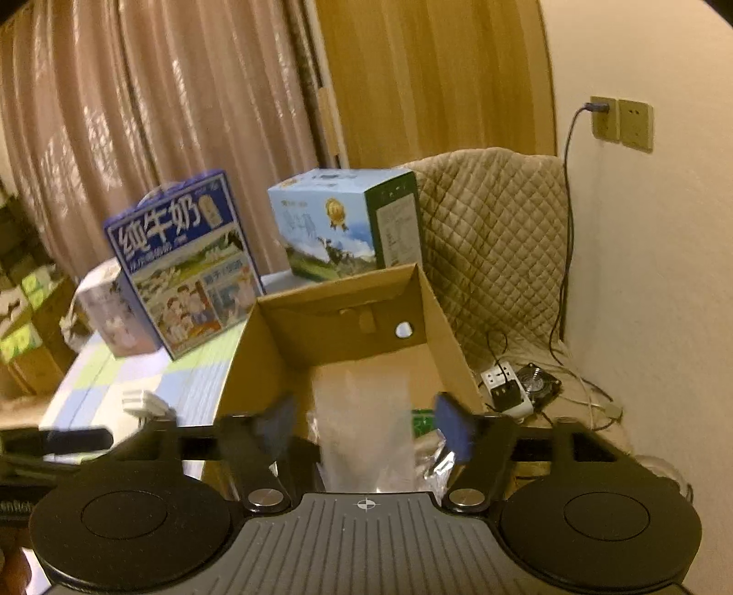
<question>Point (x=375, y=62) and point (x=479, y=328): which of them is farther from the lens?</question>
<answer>It would be point (x=479, y=328).</answer>
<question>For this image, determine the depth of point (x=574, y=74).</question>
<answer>It's roughly 49.0 centimetres from the lens.</answer>
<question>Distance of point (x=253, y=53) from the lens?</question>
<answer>I'd estimate 108.6 centimetres.</answer>
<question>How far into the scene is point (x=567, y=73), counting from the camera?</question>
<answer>It's about 51.0 centimetres away.</answer>
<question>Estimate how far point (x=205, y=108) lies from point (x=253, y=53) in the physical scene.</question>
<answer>I get 32.4 centimetres.</answer>
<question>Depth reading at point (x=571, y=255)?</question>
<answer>The depth is 74.2 centimetres.</answer>
